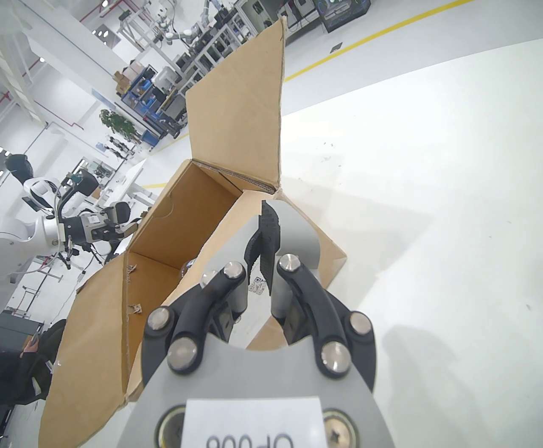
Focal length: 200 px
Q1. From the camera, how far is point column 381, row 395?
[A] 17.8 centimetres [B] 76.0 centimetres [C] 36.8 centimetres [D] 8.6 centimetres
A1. [A] 17.8 centimetres

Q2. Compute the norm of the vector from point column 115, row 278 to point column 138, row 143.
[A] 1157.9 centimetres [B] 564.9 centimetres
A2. [B] 564.9 centimetres

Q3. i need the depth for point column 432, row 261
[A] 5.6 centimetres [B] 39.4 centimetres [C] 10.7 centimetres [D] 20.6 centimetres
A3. [D] 20.6 centimetres

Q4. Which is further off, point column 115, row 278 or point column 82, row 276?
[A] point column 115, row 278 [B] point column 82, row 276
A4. [B] point column 82, row 276

